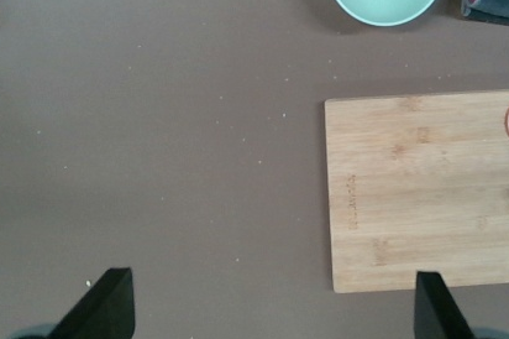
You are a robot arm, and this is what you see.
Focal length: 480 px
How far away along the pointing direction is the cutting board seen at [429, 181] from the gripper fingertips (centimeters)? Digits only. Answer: 38.4
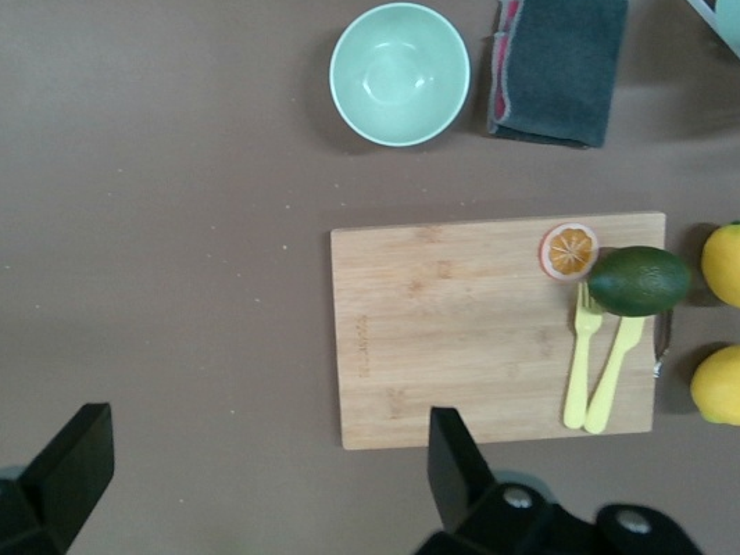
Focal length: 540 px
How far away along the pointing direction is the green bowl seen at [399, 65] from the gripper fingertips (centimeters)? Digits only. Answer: 35.3
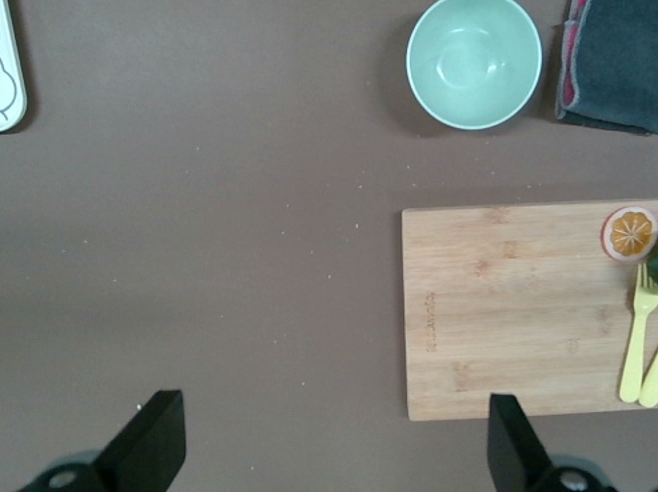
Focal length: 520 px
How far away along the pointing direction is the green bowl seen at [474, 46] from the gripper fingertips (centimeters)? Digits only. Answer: 34.7
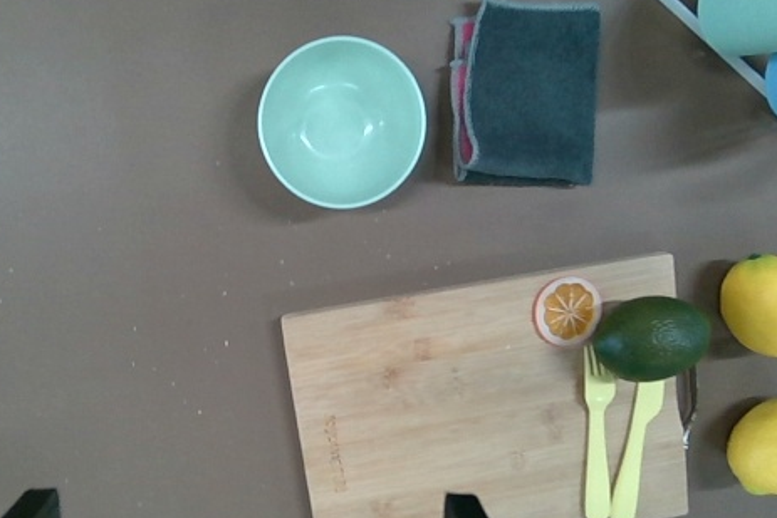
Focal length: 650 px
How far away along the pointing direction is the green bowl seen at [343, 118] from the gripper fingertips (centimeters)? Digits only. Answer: 35.2
